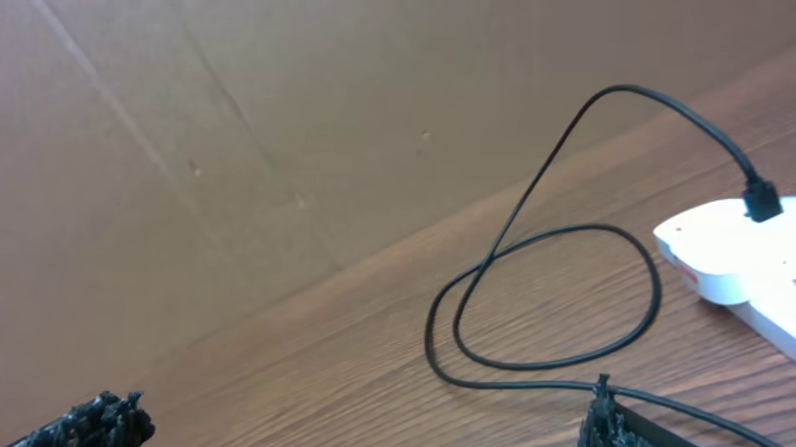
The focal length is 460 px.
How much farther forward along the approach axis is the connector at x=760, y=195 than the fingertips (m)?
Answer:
About 0.166 meters.
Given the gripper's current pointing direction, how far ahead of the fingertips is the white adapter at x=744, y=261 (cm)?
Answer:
About 15.2 centimeters.
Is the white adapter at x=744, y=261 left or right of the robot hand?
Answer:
Right.
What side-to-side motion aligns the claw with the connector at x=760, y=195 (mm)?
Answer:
Right: 214 millimeters.
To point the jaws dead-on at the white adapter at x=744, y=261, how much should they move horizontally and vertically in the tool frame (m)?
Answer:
Right: 0.207 meters, down: 0.036 meters.
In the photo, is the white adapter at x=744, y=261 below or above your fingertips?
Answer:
Above.
